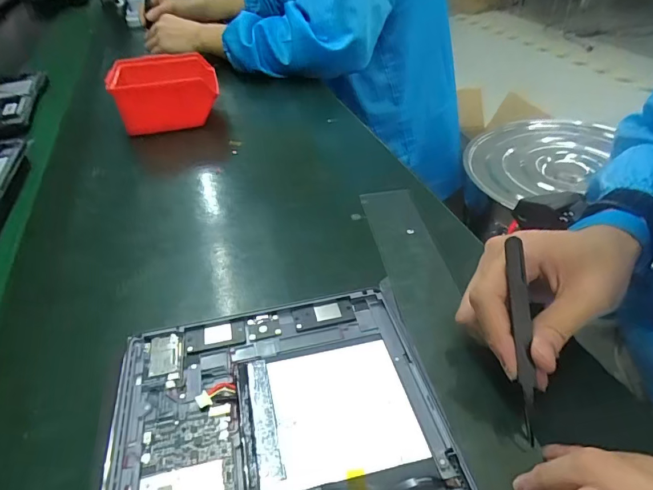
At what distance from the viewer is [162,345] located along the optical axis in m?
0.261

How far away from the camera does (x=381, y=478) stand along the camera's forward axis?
0.198 m

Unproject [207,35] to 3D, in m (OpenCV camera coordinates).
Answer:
(-0.232, -0.407, 0.811)

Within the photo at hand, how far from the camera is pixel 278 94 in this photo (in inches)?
29.74

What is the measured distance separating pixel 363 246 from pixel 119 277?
0.693 feet

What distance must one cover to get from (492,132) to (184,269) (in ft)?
2.893

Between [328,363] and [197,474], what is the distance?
0.293ft

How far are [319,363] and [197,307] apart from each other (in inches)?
4.93

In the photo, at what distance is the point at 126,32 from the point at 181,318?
1354mm

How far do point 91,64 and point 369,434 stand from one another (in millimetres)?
1223

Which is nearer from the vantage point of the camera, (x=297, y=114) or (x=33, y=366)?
(x=33, y=366)

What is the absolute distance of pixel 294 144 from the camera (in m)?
0.865

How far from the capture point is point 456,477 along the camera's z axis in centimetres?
19.7

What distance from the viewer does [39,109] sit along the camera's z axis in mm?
708

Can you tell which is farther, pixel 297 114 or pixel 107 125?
pixel 297 114

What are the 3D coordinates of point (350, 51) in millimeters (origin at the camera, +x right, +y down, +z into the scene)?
(40, -321, 692)

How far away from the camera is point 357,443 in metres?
0.211

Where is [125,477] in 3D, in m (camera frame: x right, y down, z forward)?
(-0.097, 0.112, 0.202)

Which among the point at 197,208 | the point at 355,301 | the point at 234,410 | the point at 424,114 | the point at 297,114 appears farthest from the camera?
the point at 424,114

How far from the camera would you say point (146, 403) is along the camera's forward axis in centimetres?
23.2

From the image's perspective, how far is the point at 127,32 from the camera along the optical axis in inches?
52.05

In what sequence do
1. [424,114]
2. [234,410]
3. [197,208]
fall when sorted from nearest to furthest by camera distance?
[234,410] < [197,208] < [424,114]

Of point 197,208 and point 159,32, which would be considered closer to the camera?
point 197,208
